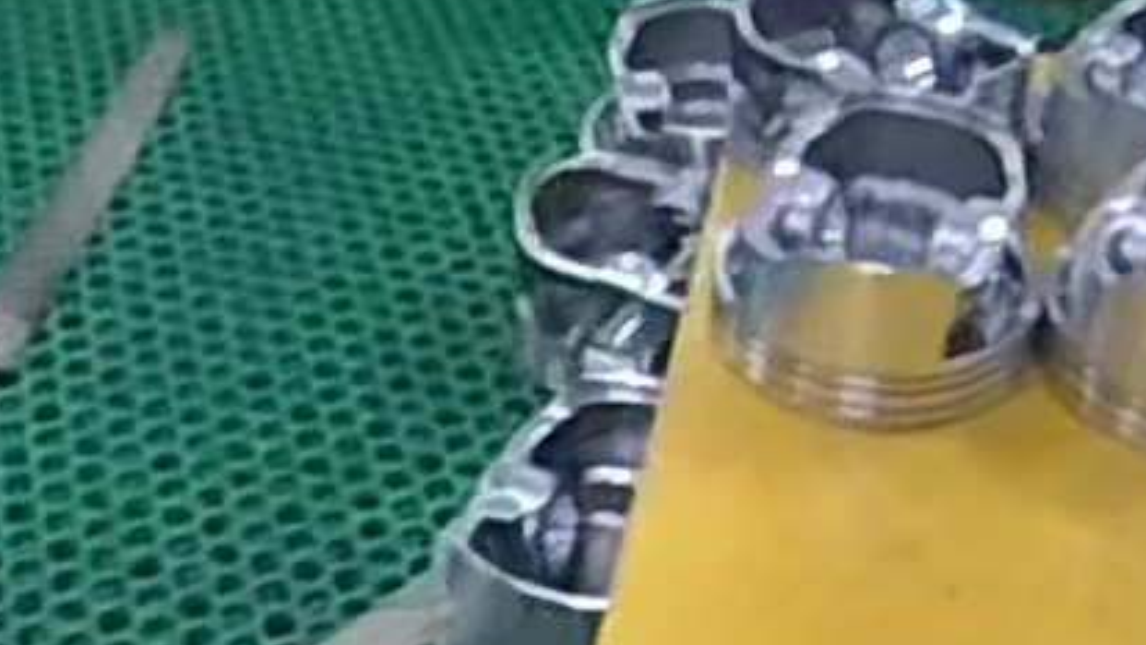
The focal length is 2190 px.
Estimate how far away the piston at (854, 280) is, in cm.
58.0
